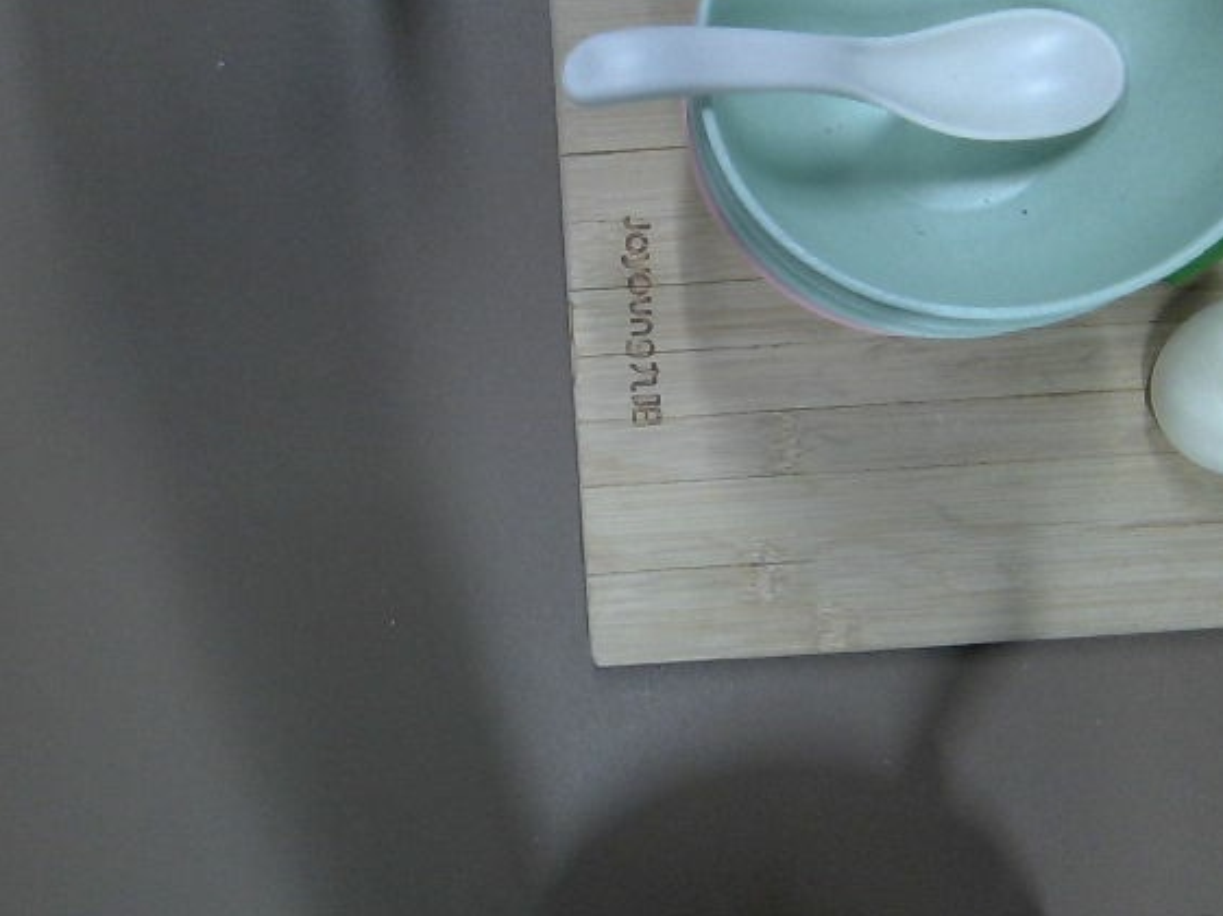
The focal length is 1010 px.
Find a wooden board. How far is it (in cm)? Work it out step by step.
Pixel: (825, 489)
Edges: (575, 381), (1158, 347)
Size in the image = √((1158 − 575)² + (381 − 347)²) = 584 px
True size ≈ 19.8 cm
Distance = focal length × true size / size in the image = 1010 × 19.8 / 584 = 34.2 cm
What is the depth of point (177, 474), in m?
0.362
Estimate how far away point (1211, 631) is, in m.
0.363
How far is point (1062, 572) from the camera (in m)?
0.350
